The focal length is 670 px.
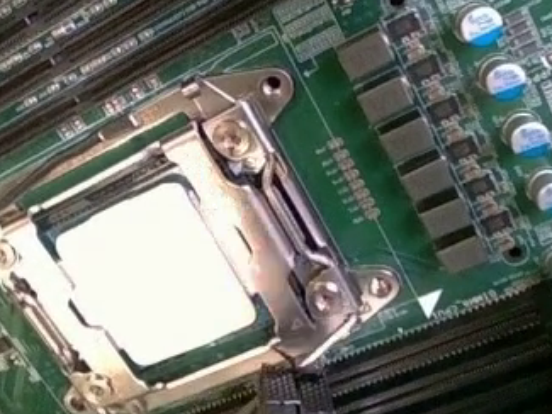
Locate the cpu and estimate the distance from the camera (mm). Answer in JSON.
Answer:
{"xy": [158, 275], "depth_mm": 165}

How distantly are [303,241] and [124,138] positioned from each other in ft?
0.162

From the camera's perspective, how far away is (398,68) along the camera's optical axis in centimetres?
14.6

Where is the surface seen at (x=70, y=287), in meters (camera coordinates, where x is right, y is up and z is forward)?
(-0.053, -0.021, 0.170)

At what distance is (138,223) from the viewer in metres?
0.160

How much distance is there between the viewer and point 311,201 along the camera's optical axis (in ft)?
0.532

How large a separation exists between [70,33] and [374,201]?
0.265 feet

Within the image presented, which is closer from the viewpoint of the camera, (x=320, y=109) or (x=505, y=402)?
(x=320, y=109)

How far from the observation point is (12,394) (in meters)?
0.196

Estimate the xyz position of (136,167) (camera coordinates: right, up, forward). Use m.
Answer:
(-0.033, 0.010, 0.158)

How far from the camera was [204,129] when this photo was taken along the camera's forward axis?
15.2 centimetres

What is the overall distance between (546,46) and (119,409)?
145 mm

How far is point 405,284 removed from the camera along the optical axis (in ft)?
0.554

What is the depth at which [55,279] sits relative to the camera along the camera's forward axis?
0.170m

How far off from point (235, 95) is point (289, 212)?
0.099ft

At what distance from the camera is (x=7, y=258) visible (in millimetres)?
169

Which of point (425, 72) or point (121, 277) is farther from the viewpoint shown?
point (121, 277)
